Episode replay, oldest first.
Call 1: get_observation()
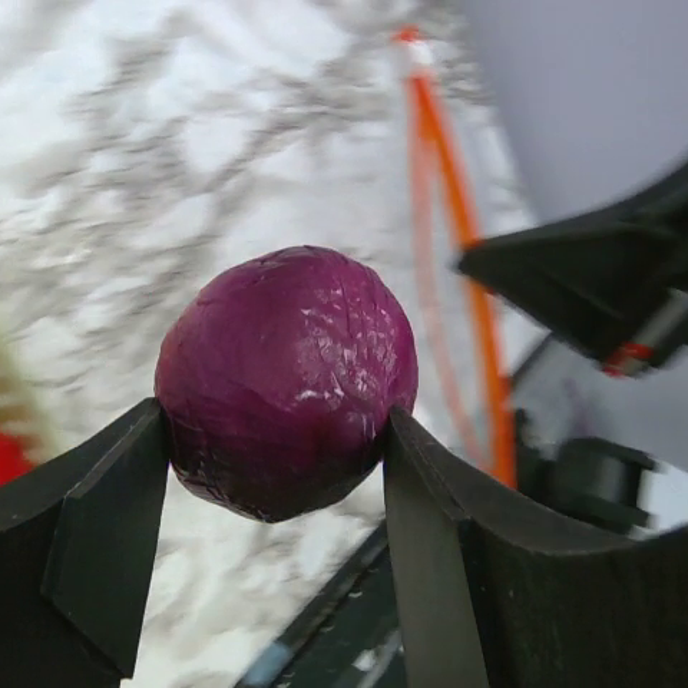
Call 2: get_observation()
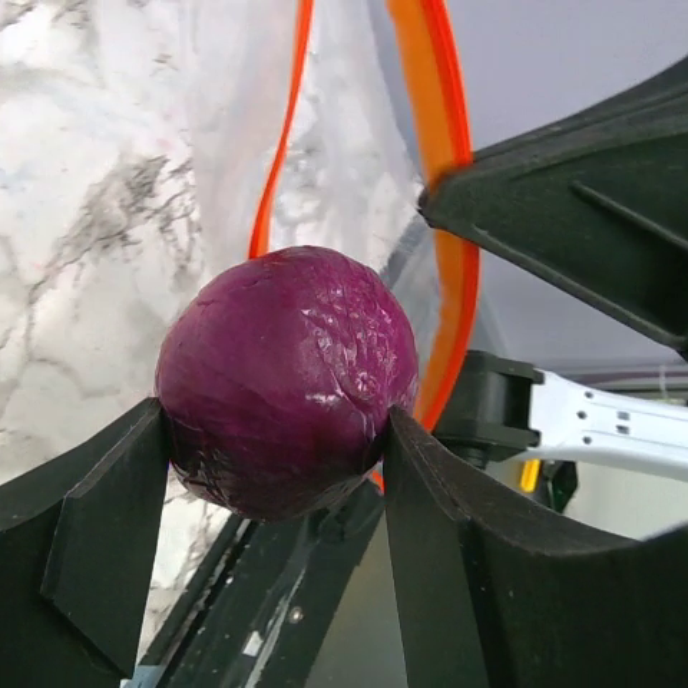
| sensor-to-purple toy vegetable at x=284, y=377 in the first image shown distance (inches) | 5 |
